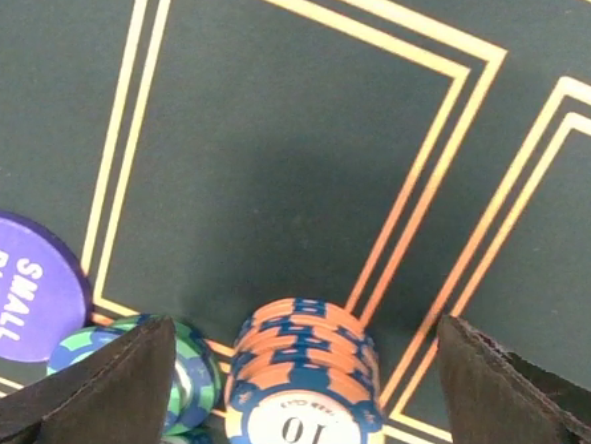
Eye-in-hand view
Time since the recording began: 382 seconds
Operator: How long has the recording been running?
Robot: The recording has been running for 382 seconds.
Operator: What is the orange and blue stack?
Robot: A stack of poker chips
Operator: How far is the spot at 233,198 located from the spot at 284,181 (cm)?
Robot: 1.4 centimetres
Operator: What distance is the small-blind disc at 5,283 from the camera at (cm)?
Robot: 16.2 centimetres
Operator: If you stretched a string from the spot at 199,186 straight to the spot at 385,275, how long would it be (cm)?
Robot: 5.2 centimetres
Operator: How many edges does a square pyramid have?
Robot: Eight edges
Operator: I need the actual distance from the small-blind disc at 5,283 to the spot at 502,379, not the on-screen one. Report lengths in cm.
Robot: 13.4 centimetres
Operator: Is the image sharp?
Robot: No, it's a bit soft and grainy
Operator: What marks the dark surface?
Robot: Pairs of parallel yellow-orange lines run across it and turn at corners.
